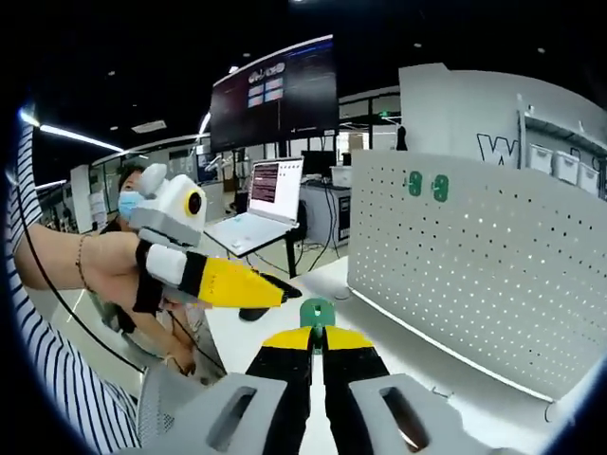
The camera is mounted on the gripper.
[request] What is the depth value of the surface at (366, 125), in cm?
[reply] 368.1 cm
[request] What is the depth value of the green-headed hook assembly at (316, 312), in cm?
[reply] 13.0 cm
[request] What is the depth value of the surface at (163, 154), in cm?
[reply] 400.0 cm
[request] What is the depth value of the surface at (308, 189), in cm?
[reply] 263.5 cm
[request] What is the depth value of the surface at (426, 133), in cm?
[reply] 219.2 cm
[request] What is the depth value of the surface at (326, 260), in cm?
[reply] 230.9 cm
